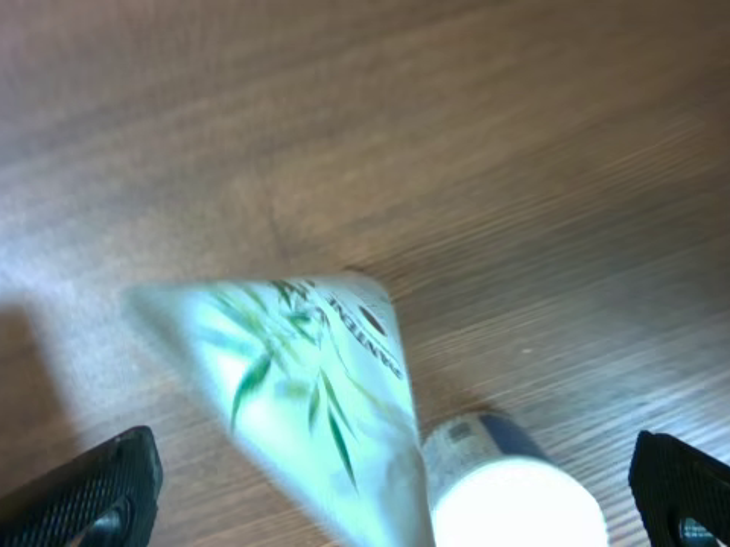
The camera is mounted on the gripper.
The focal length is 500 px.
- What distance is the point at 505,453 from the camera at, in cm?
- 22.0 cm
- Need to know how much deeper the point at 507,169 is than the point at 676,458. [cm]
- 20.7 cm
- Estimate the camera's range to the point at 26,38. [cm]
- 28.4 cm
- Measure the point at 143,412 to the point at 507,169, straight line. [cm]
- 25.2 cm
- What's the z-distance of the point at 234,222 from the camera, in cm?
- 28.7 cm
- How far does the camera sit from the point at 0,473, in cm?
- 29.4 cm
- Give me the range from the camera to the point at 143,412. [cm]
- 29.2 cm
